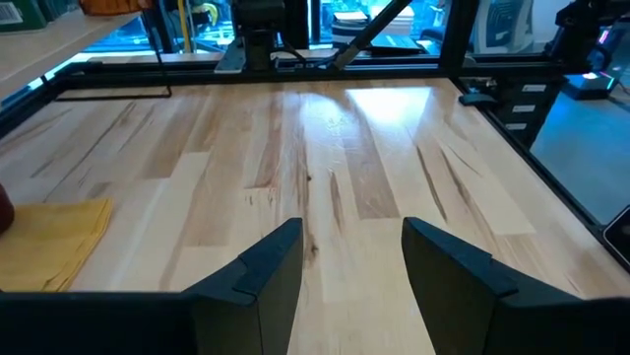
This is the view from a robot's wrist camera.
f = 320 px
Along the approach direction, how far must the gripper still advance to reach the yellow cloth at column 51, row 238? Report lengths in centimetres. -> 17.2 cm.
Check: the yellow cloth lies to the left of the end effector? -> Yes.
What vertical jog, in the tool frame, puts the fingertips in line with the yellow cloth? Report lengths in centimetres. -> Down 10.2 cm.
